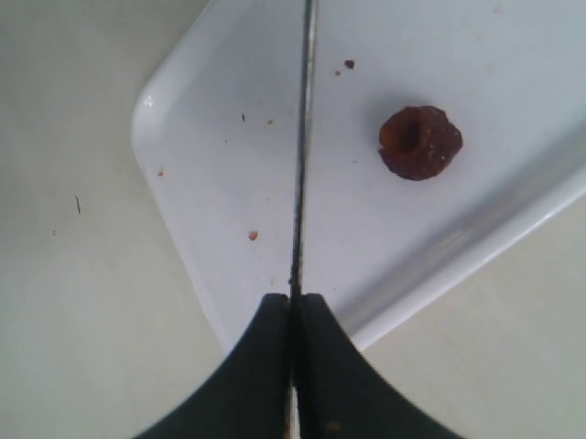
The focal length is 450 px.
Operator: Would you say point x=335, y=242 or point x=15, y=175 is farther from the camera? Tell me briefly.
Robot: Out of point x=335, y=242 and point x=15, y=175, the one further from the camera is point x=15, y=175.
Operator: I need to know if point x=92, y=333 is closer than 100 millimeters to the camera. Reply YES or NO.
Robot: NO
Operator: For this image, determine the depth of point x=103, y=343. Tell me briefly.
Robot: The range from the camera to point x=103, y=343 is 274 millimeters.
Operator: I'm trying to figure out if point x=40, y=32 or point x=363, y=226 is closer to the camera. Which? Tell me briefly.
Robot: Comparing how far point x=40, y=32 and point x=363, y=226 are from the camera, the nearer is point x=363, y=226.
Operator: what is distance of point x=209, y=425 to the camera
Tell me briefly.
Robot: The distance between the lens and point x=209, y=425 is 63 millimeters.
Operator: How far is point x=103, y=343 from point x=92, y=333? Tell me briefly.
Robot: Point x=103, y=343 and point x=92, y=333 are 13 millimeters apart.
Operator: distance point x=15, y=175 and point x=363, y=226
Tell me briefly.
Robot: The distance of point x=15, y=175 from point x=363, y=226 is about 316 millimeters.
